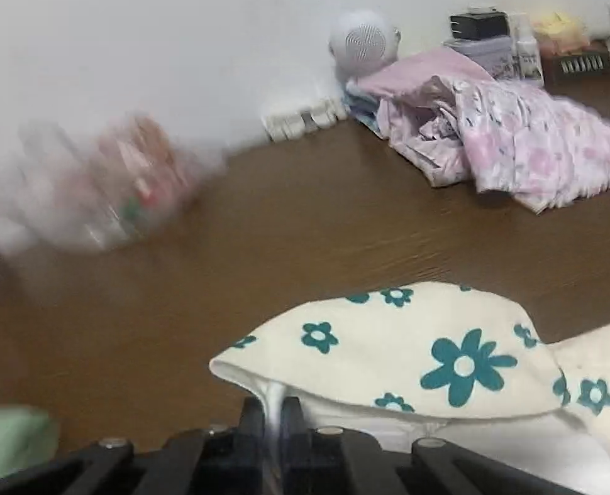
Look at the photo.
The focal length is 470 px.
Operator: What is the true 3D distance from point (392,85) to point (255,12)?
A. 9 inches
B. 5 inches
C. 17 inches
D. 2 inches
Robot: A
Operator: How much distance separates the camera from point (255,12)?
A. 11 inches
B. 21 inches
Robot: B
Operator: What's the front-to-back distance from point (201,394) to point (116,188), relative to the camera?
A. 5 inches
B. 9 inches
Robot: B
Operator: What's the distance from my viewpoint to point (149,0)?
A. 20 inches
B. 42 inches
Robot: A
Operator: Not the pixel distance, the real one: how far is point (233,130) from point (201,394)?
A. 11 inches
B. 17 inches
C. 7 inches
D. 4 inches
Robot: B
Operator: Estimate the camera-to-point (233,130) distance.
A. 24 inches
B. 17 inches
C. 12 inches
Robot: A
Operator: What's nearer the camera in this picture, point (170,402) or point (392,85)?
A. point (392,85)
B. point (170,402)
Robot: B
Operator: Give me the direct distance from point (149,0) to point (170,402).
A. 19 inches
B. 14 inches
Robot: A
